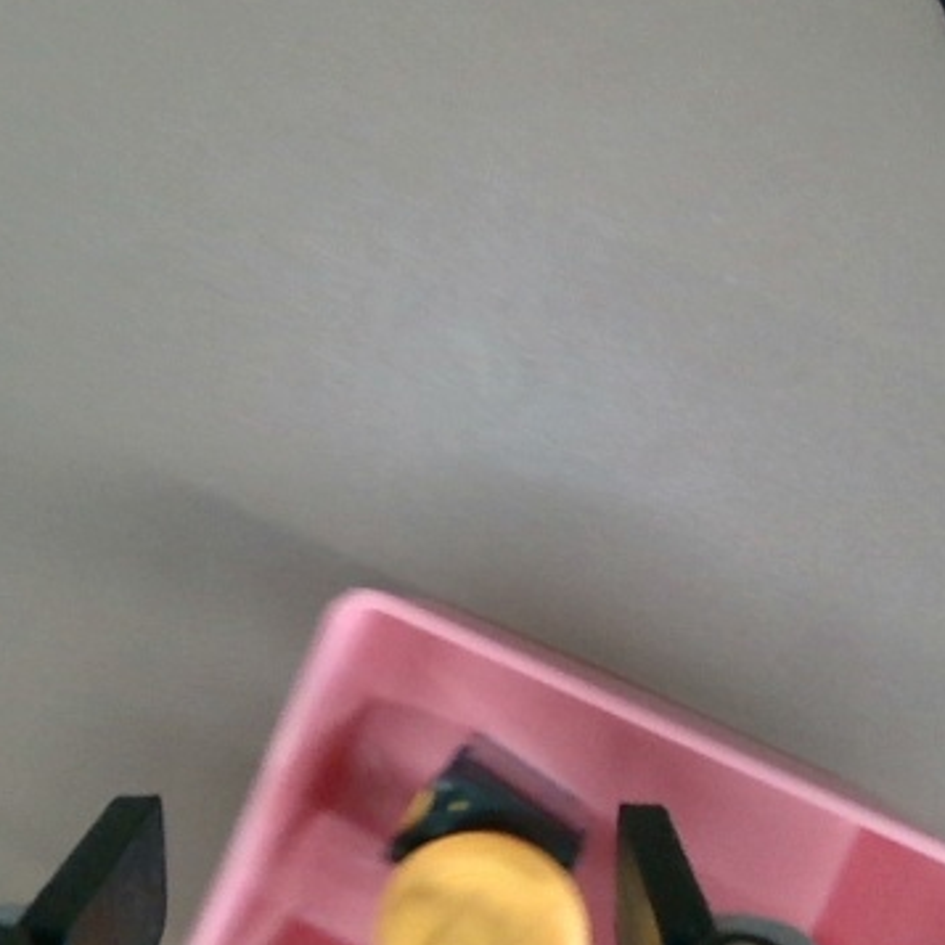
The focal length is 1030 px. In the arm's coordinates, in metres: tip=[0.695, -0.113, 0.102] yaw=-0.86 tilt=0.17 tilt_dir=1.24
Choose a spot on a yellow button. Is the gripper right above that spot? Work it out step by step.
Yellow button: at (483, 927)
Going straight down, the gripper lands at: (453, 716)
Error right in the image ~ 0.012 m
Error up in the image ~ -0.022 m
Image right, in the arm's axes = (cos(yaw), sin(yaw)) = (cos(-0.86), sin(-0.86)) = (0.652, -0.758)
Image up, in the arm's axes = (-sin(yaw), cos(yaw)) = (0.758, 0.652)
Move = error right * image right + error up * image up = 0.012 * (0.652, -0.758) + (-0.022) * (0.758, 0.652) = (-0.009, -0.023) m
Target = tip + move = (0.695, -0.113) + (-0.009, -0.023) = (0.686, -0.136) m
Distance to move = sqrt((-0.009)**2 + (-0.023)**2) = 0.025 m
Lined up (within 0.02 m)? 0.025 >= 0.02, so no
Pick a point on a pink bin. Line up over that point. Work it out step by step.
Pink bin: at (750, 768)
Going straight down, the gripper lands at: (453, 716)
Error right in the image ~ 0.064 m
Error up in the image ~ 0.003 m
Image right, in the arm's axes = (cos(yaw), sin(yaw)) = (cos(-0.86), sin(-0.86)) = (0.652, -0.758)
Image up, in the arm's axes = (-sin(yaw), cos(yaw)) = (0.758, 0.652)
Move = error right * image right + error up * image up = 0.064 * (0.652, -0.758) + 0.003 * (0.758, 0.652) = (0.044, -0.047) m
Target = tip + move = (0.695, -0.113) + (0.044, -0.047) = (0.739, -0.160) m
Distance to move = sqrt(0.044**2 + (-0.047)**2) = 0.064 m
Lined up before the move (within 0.02 m)? 0.064 >= 0.02, so no
